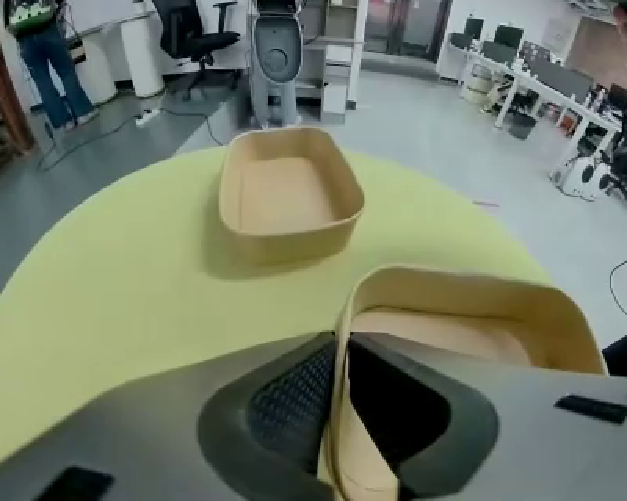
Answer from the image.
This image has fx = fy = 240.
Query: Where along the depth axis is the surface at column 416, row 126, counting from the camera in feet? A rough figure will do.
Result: 6 ft
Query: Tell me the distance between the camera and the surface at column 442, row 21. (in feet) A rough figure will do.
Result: 9 ft
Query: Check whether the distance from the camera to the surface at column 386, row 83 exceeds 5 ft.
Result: yes
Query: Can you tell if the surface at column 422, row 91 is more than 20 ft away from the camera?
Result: no
